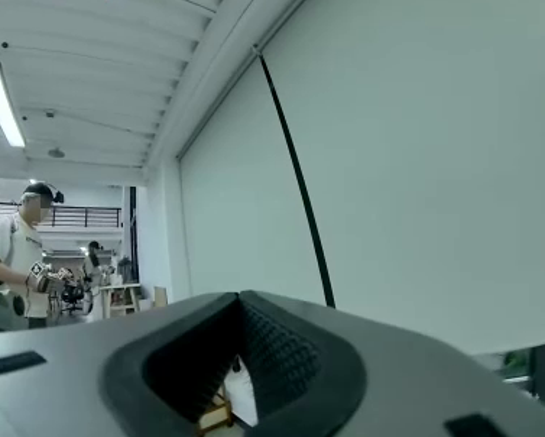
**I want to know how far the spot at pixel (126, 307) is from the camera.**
2.93 metres from the camera.

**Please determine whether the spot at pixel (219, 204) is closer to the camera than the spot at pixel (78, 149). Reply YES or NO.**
YES

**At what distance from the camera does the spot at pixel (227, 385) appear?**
It's 1.39 metres away.

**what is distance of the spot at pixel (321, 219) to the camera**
I'd estimate 1.07 metres.

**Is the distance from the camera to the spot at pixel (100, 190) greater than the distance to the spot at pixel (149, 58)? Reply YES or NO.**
YES

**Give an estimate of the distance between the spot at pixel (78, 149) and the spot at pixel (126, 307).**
Looks like 2.50 metres.

